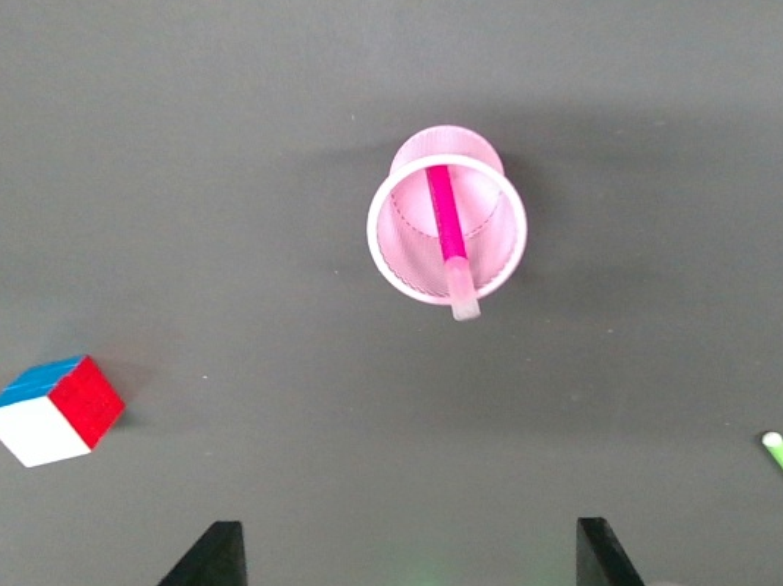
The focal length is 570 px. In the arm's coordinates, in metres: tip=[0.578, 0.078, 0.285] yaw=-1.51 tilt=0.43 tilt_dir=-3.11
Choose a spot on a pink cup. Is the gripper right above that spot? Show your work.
Pink cup: at (406, 243)
Going straight down, the gripper lands at: (437, 229)
Offset right in the image ≈ -0.020 m
Offset up in the image ≈ 0.001 m
Image right, in the arm's axes = (cos(yaw), sin(yaw)) = (cos(-1.51), sin(-1.51)) = (0.061, -0.998)
Image up, in the arm's axes = (-sin(yaw), cos(yaw)) = (0.998, 0.061)
Move = offset right × image right + offset up × image up = -0.020 × (0.061, -0.998) + 0.001 × (0.998, 0.061) = (0.000, 0.020) m
Goal = tip + move = (0.578, 0.078) + (0.000, 0.020) = (0.578, 0.098) m
Distance to move = √(0.000² + 0.020²) = 0.02000 m
Lined up (within 0.02 m)? 0.02000 ≥ 0.02, so no
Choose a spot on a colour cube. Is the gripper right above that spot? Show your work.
Colour cube: at (57, 409)
Going straight down, the gripper lands at: (437, 229)
Offset right in the image ≈ -0.297 m
Offset up in the image ≈ -0.121 m
Image right, in the arm's axes = (cos(yaw), sin(yaw)) = (cos(-1.51), sin(-1.51)) = (0.061, -0.998)
Image up, in the arm's axes = (-sin(yaw), cos(yaw)) = (0.998, 0.061)
Move = offset right × image right + offset up × image up = -0.297 × (0.061, -0.998) + (-0.121) × (0.998, 0.061) = (-0.139, 0.289) m
Goal = tip + move = (0.578, 0.078) + (-0.139, 0.289) = (0.439, 0.367) m
Distance to move = √((-0.139)² + 0.289²) = 0.321 m
Lined up (within 0.02 m)? 0.321 ≥ 0.02, so no
